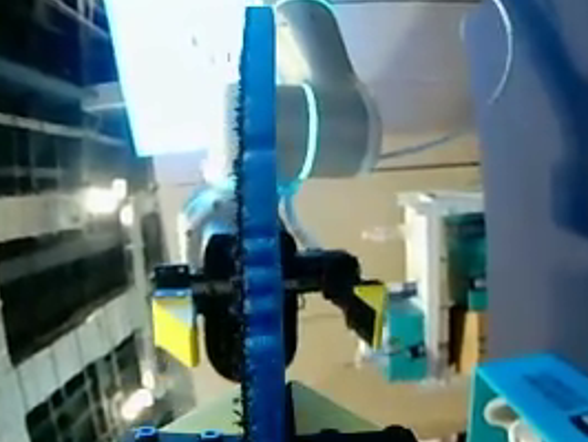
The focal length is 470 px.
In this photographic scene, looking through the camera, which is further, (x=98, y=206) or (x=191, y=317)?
(x=98, y=206)

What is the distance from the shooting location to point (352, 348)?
8.283 feet

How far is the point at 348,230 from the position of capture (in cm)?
230.2

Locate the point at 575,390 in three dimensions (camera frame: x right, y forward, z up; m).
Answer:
(0.366, 0.498, -0.220)

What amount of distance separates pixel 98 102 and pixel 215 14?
552.7cm

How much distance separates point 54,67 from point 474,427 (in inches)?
245.62

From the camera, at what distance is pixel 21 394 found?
4441 mm

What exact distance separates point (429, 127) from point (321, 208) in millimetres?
660

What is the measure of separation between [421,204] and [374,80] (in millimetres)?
648

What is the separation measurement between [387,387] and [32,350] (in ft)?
13.981

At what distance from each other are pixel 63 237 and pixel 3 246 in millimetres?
1053

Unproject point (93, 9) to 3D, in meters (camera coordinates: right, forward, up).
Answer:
(-2.973, 6.030, 3.157)

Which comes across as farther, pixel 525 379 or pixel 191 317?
pixel 525 379

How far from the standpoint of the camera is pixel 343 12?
2021 millimetres

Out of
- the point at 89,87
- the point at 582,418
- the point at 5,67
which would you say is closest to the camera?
the point at 582,418

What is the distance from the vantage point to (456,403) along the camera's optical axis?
2.594m

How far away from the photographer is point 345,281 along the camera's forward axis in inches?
11.37

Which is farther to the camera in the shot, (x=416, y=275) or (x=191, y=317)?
(x=416, y=275)

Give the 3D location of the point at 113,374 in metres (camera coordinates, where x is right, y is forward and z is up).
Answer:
(-2.630, 6.281, -2.290)

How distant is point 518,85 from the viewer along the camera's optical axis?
724 mm

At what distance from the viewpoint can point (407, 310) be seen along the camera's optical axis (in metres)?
1.836

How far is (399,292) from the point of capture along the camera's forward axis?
6.096ft

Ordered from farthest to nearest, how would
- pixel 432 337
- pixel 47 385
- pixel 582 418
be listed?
1. pixel 47 385
2. pixel 432 337
3. pixel 582 418
